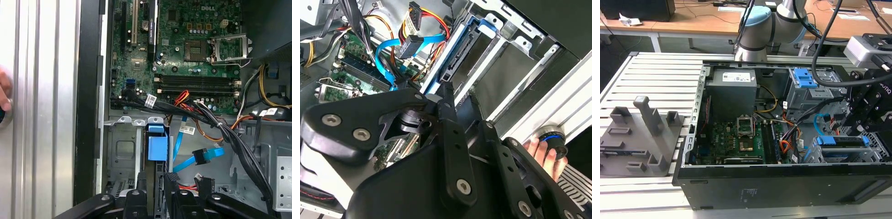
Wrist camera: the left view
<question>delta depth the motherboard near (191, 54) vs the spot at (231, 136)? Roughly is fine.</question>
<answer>7 centimeters</answer>
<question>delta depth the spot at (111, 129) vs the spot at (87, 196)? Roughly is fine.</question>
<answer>17 centimeters</answer>
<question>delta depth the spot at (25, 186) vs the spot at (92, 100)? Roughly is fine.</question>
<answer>17 centimeters</answer>
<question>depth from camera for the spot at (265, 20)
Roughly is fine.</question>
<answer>29 centimeters</answer>
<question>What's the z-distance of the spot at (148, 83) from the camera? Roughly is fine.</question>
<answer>34 centimeters</answer>
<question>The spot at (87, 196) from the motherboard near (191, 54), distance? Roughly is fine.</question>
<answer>29 centimeters</answer>
